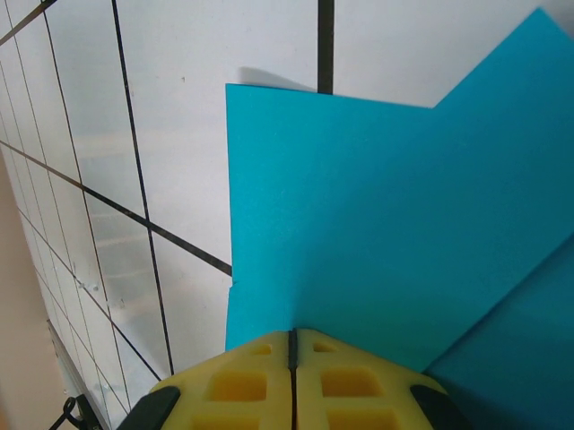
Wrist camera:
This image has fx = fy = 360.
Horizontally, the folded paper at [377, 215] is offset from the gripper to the right.
